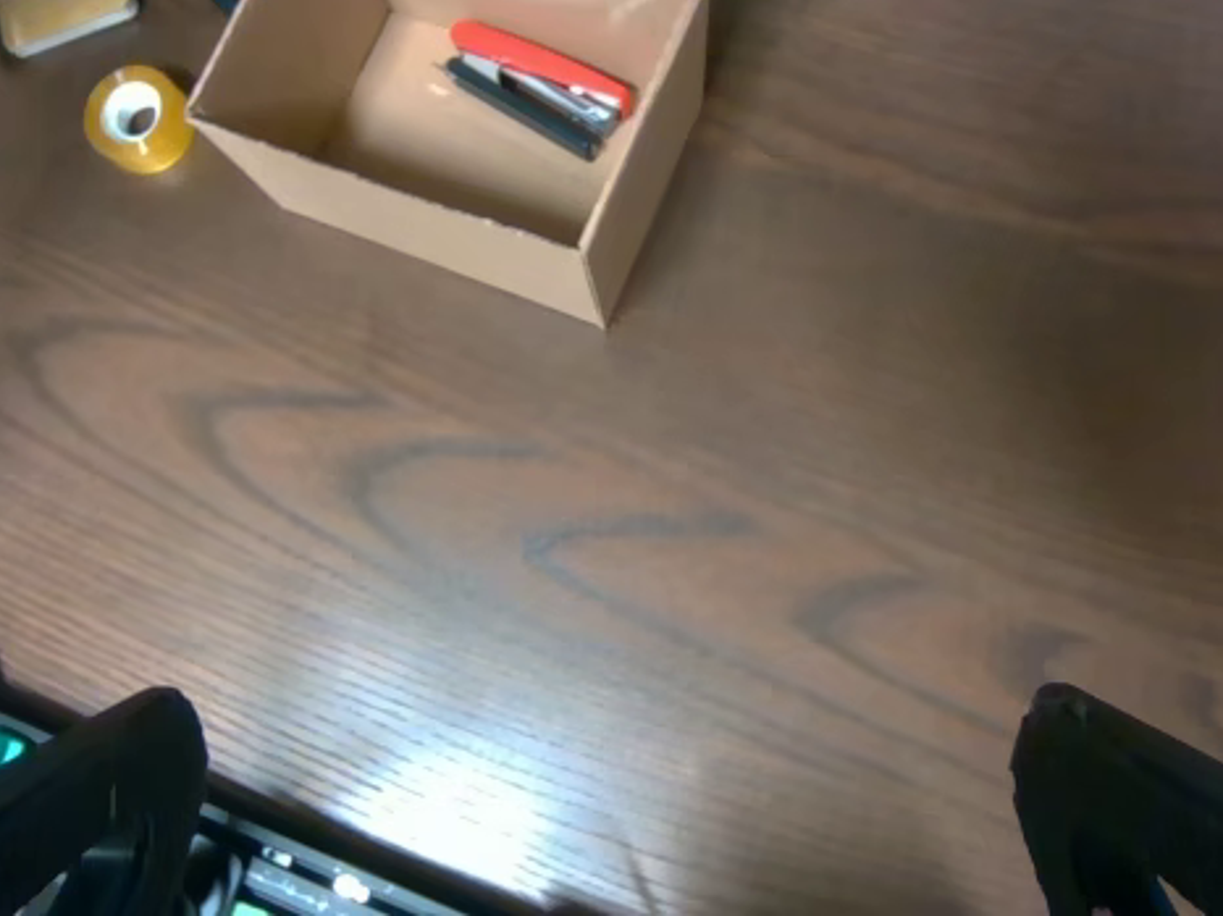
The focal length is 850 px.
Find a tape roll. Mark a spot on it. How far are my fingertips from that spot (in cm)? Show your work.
Where the fingertips would meet: at (594, 752), depth ≈ 9.5 cm
Tape roll: at (140, 129), depth ≈ 47.6 cm
Ahead = object depth − fingertip depth = 47.6 − 9.5 = 38.1 cm
Right of the fingertips ≈ -25.6 cm
Down from the fingertips ≈ -20.9 cm
Total distance = √(ahead² + right² + down²) = √(38.1² + (-25.6)² + (-20.9)²) = 50.4 cm
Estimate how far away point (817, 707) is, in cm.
39.5
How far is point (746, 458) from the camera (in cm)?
41.8
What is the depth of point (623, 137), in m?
0.452
